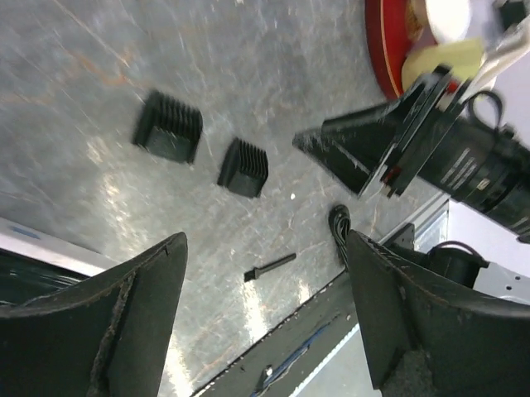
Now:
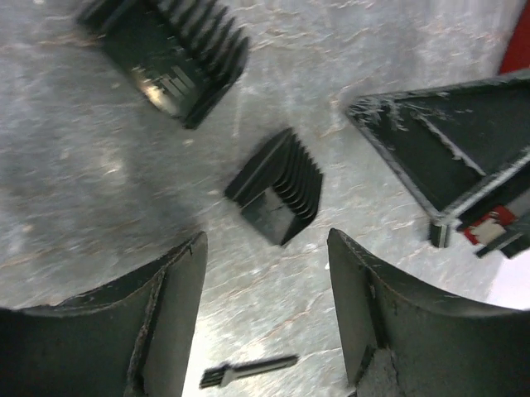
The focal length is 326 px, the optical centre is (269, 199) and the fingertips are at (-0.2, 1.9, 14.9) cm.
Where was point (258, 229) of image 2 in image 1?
[241, 194]
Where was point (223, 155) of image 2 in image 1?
[209, 167]
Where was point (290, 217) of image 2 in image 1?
[256, 182]
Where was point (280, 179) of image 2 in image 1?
[241, 166]
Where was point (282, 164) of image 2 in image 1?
[239, 158]
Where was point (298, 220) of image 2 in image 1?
[261, 181]
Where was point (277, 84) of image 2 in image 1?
[221, 120]
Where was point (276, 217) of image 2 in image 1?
[248, 184]
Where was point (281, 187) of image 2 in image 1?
[244, 169]
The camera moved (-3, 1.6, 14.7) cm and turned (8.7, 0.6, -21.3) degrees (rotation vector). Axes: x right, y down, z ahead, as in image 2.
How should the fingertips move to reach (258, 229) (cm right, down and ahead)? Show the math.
Same point in image 1: (241, 194)
Lens distortion: small
Without the rotation = (241, 194) rotated by (-8.7, -0.6, 21.3) degrees = (232, 232)
Disparity in x = 232 − 258 = -26 px
Pixels from centre = 232 − 269 = -37 px
Depth = (focal length × move right − pixels from centre × move ahead) ÷ disparity = (326 × (-3) − (-37) × 14.7) ÷ (-26) = (-978 − (-543.9)) ÷ (-26) = -434.1 ÷ (-26) = 16.7 cm
Right of the camera = (x − centre x) × depth ÷ focal length = (258 − 269) × 16.7 ÷ 326 = -0.6 cm
Down from the camera = (y − centre y) × depth ÷ focal length = (229 − 199) × 16.7 ÷ 326 = 1.5 cm
Offset = (right, down, depth) − fingertips = (-0.6, 1.5, 16.7) − (-0.2, 1.9, 14.9) = (-0.4, -0.4, 1.8) cm
Would closing now pinch that exact spot? maybe
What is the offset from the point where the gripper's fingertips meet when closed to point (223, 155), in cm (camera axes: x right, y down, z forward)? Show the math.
Same point in image 1: (209, 167)
Lens distortion: small
Without the rotation = (209, 167) rotated by (-8.7, -0.6, 21.3) degrees = (213, 195)
Disparity in y = 195 − 155 = 40 px
Pixels from centre = 195 − 199 = -4 px
Depth = (focal length × move down − pixels from centre × move ahead) ÷ disparity = (326 × 1.6 − (-4) × 14.7) ÷ 40 = (521.6 − (-58.8)) ÷ 40 = 580.4 ÷ 40 = 14.5 cm
Right of the camera = (x − centre x) × depth ÷ focal length = (223 − 269) × 14.5 ÷ 326 = -2.0 cm
Down from the camera = (y − centre y) × depth ÷ focal length = (155 − 199) × 14.5 ÷ 326 = -2.0 cm
Offset = (right, down, depth) − fingertips = (-2.0, -2.0, 14.5) − (-0.2, 1.9, 14.9) = (-1.8, -3.9, -0.4) cm
Would closing now pinch that exact spot? no
